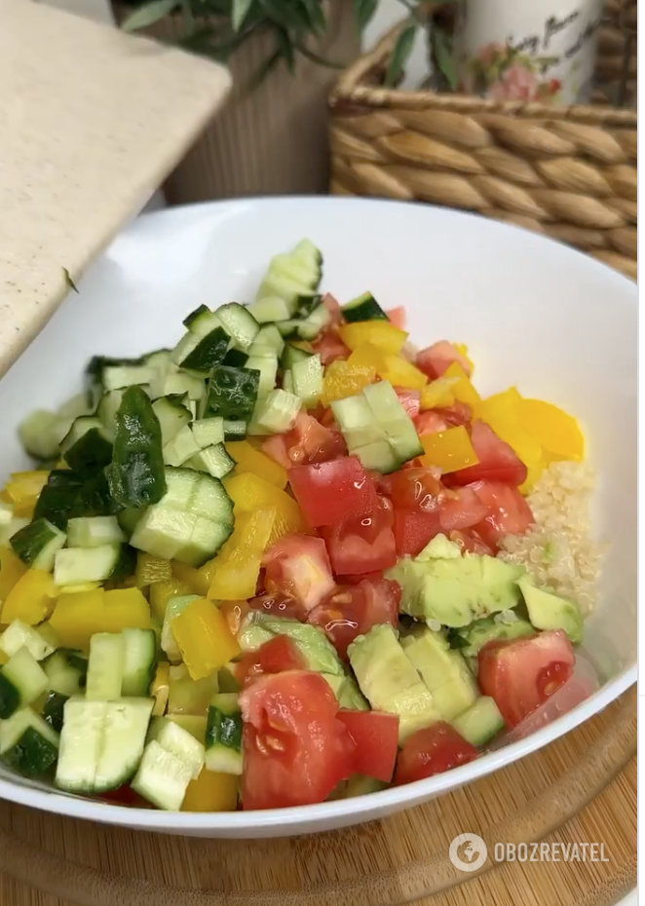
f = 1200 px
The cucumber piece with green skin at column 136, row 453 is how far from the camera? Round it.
30 cm
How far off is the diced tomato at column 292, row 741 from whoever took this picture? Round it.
27 cm
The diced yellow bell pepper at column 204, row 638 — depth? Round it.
29 cm
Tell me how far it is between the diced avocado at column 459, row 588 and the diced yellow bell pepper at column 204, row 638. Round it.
7 cm
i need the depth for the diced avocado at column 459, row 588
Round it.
31 cm
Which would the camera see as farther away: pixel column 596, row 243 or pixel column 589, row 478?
pixel column 596, row 243
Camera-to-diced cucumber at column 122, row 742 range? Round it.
28 cm
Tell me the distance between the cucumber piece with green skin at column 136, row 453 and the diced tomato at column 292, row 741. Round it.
8 cm
